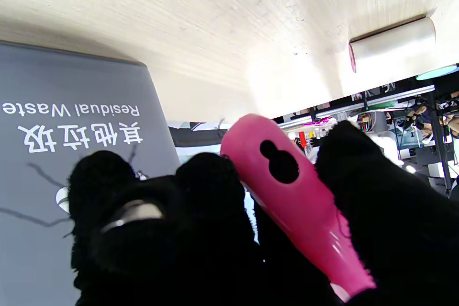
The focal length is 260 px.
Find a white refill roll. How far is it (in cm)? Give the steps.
Position in the image: (406, 41)
Edge pixels: (351, 58), (434, 32)
Apparent size = √((434 − 351)² + (58 − 32)²) = 87 px
Physical size ≈ 11.8 cm
Depth = focal length × physical size ÷ apparent size = 260 × 11.8 ÷ 87 = 35.3 cm
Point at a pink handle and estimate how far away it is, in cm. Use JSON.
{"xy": [297, 204], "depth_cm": 10.1}
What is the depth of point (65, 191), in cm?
19.9
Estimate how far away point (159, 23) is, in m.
0.22
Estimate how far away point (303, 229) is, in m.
0.10
